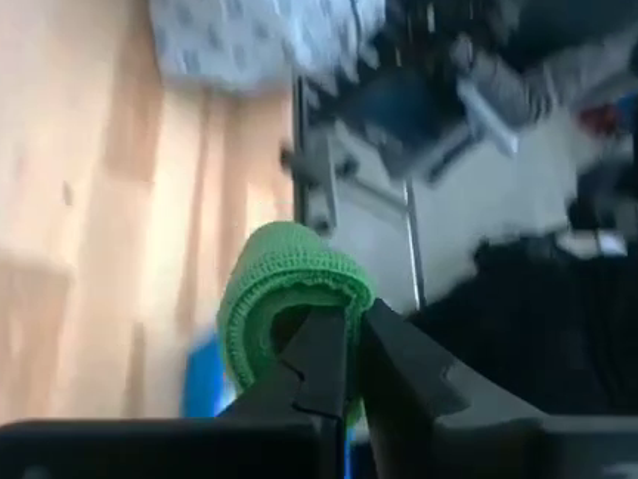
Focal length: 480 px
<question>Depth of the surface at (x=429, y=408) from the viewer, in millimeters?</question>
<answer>60 millimeters</answer>
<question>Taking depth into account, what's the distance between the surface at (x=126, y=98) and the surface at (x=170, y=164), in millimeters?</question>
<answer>61 millimeters</answer>
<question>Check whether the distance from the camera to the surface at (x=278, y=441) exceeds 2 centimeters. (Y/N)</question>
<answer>Y</answer>
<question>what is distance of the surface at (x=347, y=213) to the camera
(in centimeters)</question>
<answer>211.2 centimeters</answer>
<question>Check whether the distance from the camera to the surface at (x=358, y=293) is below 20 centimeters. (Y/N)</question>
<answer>Y</answer>
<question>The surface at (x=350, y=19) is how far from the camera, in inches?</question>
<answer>17.5 inches</answer>
